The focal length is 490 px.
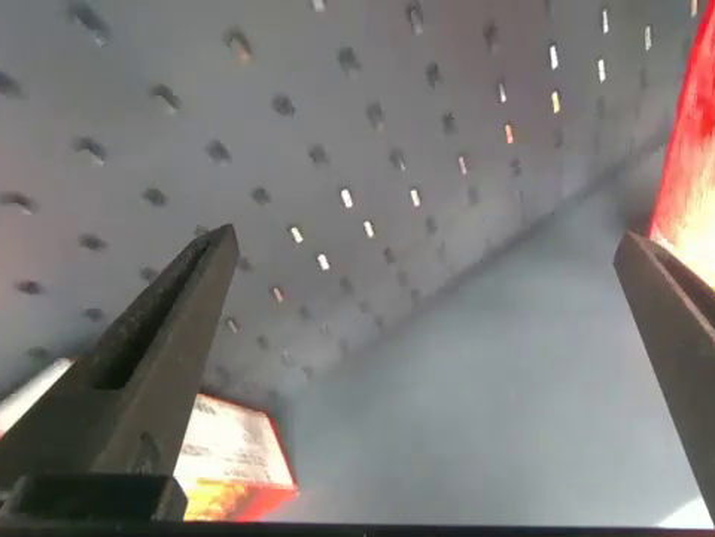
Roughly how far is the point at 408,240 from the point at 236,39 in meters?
0.128

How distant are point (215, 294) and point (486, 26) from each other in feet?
0.423

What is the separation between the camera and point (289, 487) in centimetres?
26.2

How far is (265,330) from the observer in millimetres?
236

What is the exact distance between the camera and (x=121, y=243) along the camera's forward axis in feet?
0.543

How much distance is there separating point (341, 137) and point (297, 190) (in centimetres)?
2.5

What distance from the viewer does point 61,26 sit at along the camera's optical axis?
0.378 feet

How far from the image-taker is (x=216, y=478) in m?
0.209

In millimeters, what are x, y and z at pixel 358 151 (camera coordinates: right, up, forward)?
(1, 43, 183)

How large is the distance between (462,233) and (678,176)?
0.103m

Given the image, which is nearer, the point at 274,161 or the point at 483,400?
the point at 274,161

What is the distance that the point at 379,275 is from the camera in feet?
0.808

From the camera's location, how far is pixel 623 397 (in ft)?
0.756

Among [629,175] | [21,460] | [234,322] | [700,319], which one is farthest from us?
[629,175]

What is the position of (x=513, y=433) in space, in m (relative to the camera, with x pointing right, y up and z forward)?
(0.079, -0.083, 0.242)

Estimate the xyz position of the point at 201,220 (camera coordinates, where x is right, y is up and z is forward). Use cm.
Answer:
(-5.3, 1.7, 17.3)

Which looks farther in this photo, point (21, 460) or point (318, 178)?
point (318, 178)

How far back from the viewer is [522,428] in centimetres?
24.1

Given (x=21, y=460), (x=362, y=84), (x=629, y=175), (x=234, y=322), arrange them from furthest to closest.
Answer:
1. (x=629, y=175)
2. (x=234, y=322)
3. (x=362, y=84)
4. (x=21, y=460)

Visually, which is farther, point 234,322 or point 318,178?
point 234,322

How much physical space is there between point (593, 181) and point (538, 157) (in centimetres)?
6.4

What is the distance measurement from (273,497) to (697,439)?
21.6 cm

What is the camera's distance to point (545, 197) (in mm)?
266
